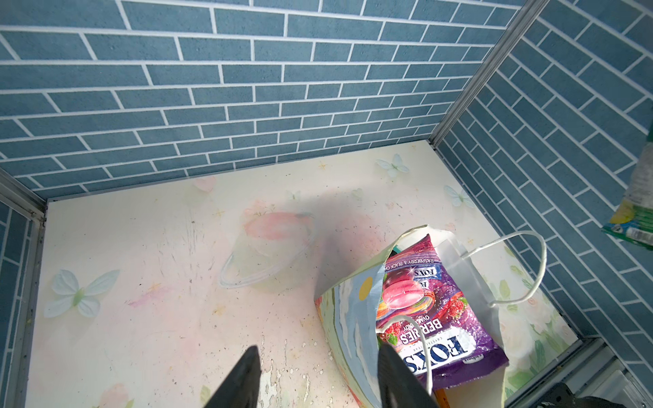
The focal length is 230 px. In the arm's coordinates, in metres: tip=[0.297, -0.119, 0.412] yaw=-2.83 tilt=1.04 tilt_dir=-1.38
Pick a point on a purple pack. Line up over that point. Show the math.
Purple pack: at (420, 293)
Going straight down, the gripper lands at: (270, 374)
Offset right in the picture ≈ 0.175 m
Offset up in the picture ≈ 0.079 m
Picture right, in the arm's axes = (cos(yaw), sin(yaw)) = (cos(-2.83), sin(-2.83)) = (-0.952, -0.307)
Picture up, in the arm's axes = (-sin(yaw), cos(yaw)) = (0.307, -0.952)
Move = offset right * picture right + offset up * picture up = 0.175 * (-0.952, -0.307) + 0.079 * (0.307, -0.952) = (-0.142, -0.129) m
New position = tip + move = (0.297, -0.119) + (-0.142, -0.129) = (0.155, -0.248) m
Length of the move = sqrt((-0.142)^2 + (-0.129)^2) = 0.192 m
Lined up before moving (within 0.02 m)? 0.192 >= 0.02, so no
